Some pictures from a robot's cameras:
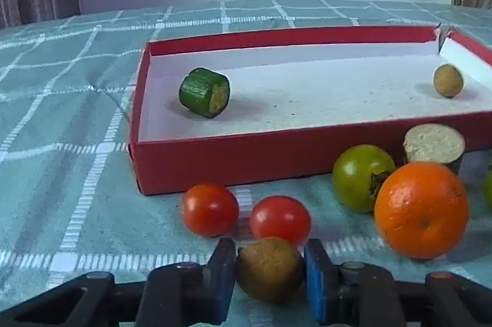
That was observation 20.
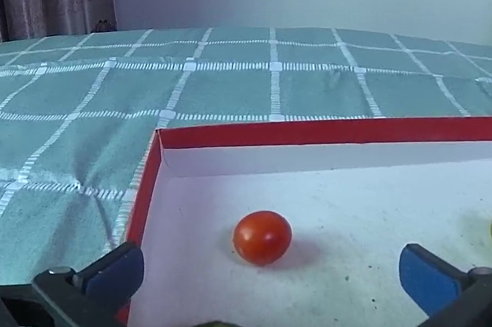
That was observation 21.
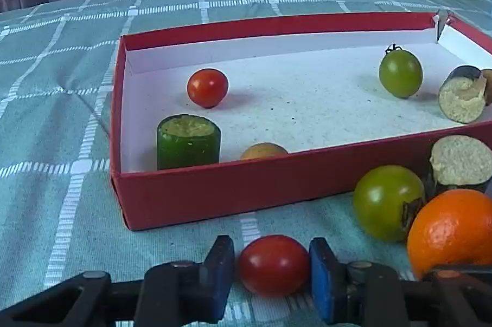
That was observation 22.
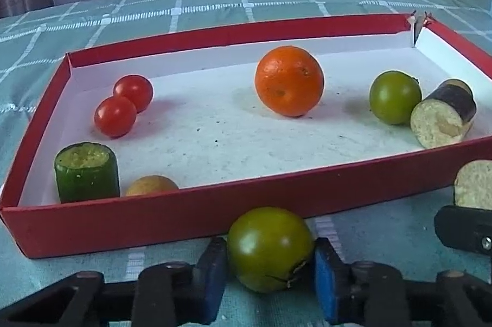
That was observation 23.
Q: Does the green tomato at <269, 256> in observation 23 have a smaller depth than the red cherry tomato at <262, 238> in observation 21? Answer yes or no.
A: yes
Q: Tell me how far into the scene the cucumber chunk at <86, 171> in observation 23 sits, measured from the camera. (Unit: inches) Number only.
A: 6.9
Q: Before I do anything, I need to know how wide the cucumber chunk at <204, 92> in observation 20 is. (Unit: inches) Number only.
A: 1.4
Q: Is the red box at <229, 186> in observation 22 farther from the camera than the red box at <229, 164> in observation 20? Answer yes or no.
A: no
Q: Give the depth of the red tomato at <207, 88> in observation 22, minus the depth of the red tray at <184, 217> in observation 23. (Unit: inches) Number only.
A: 3.6
